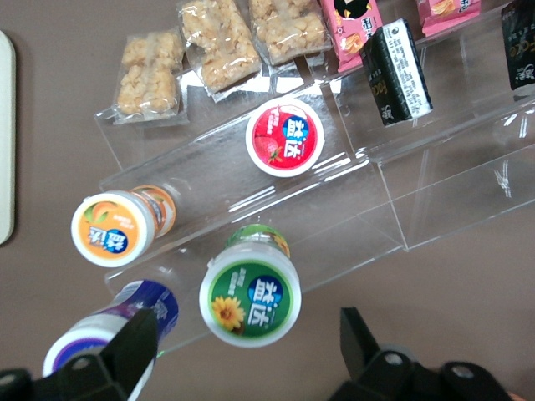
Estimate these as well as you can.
How far is the black packet located at (389, 54) displaced sideways from the gripper fingers, in cm? Round it. Return JSON. Use signs: + is right.
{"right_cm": 10}
How far is the black packet located at (389, 54) from where the picture was taken, in cm? Round it. Return JSON.
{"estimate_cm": 24}
To aim the TCP right at the black packet located at (389, 54), is that up or down in the image? Return JSON.
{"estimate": "up"}
